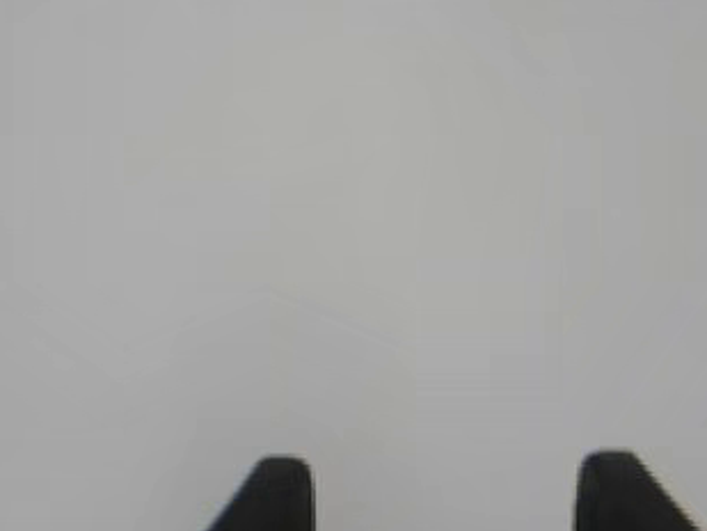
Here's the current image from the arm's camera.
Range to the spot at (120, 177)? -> 55.4 cm
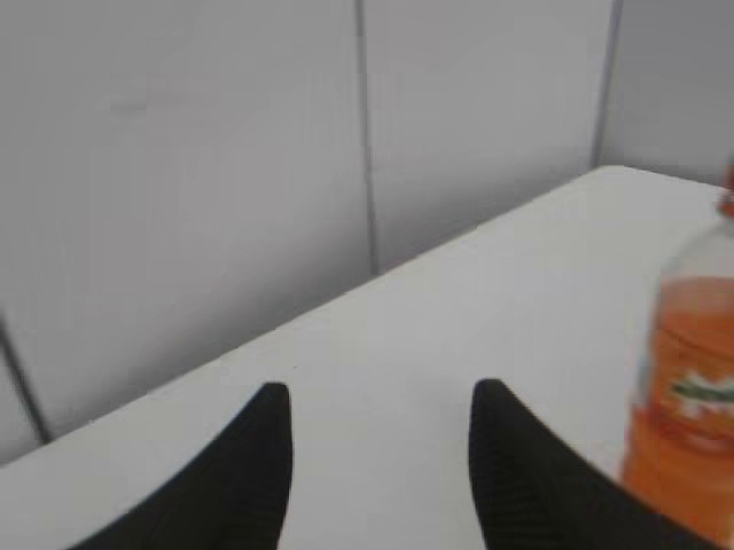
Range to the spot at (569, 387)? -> 41.8 cm
